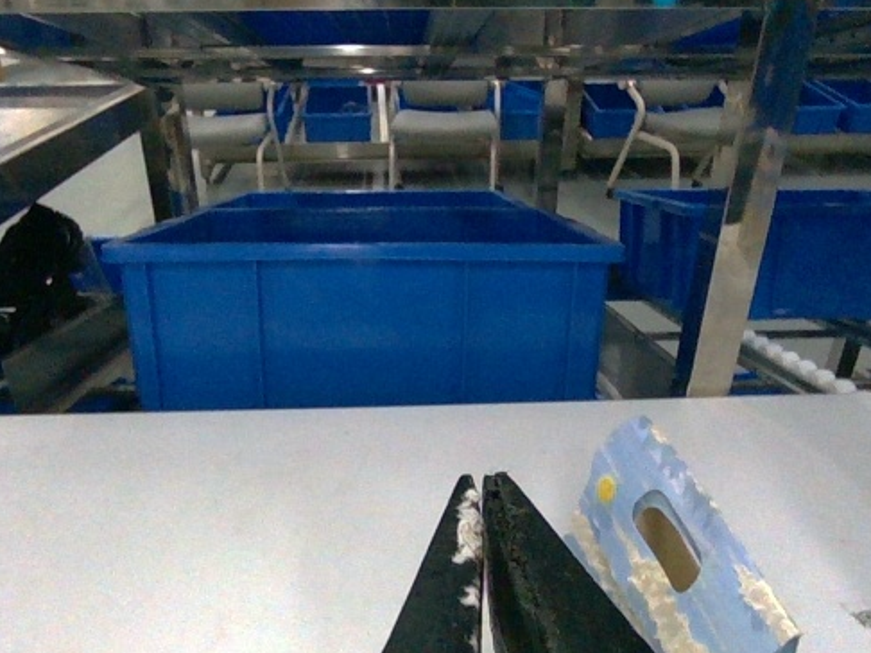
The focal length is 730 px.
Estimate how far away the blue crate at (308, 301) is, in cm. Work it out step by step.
Real size ~ 44.1 cm
Endpoints: (125, 306), (604, 293)
Size in the image = sqrt((604 - 125)**2 + (306 - 293)**2) = 479 px
Distance from the camera = focal length * real size / size in the image = 730 * 44.1 / 479 = 67.2 cm
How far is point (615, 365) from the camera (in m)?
0.867
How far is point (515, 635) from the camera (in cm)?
8.5
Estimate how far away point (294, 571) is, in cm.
46.1
